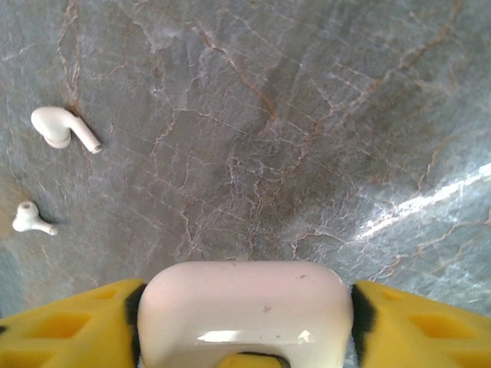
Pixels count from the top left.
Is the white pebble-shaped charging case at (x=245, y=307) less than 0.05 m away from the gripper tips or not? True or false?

True.

